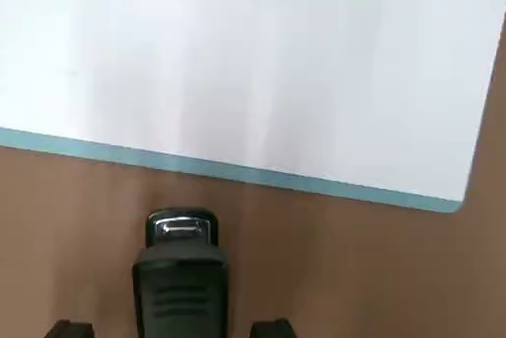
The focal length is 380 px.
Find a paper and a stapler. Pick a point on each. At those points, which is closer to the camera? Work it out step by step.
Paper: at (207, 65), depth: about 20.0 cm
Stapler: at (179, 333), depth: about 14.4 cm
Compare the depths: 14.4 < 20.0
Closer to the camera: stapler
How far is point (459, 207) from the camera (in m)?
0.218
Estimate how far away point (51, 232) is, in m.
0.207
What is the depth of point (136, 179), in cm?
20.6
